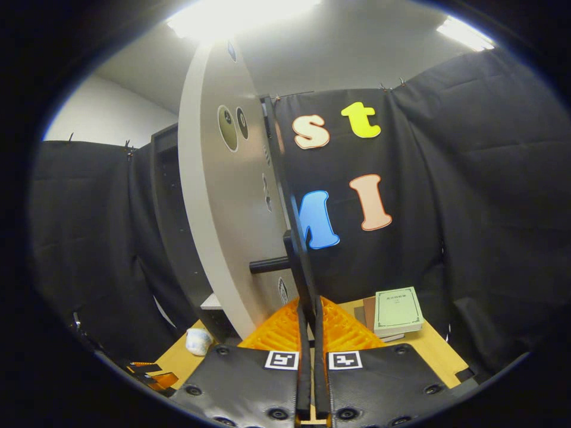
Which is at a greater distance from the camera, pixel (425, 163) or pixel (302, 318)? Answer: pixel (425, 163)
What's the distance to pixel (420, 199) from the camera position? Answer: ~77.2cm
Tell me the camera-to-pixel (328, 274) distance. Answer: ~84.8cm
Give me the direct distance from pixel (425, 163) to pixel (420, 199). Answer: ~22.2cm
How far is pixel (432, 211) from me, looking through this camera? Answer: ~72.6cm
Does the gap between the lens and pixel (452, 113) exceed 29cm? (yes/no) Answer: yes
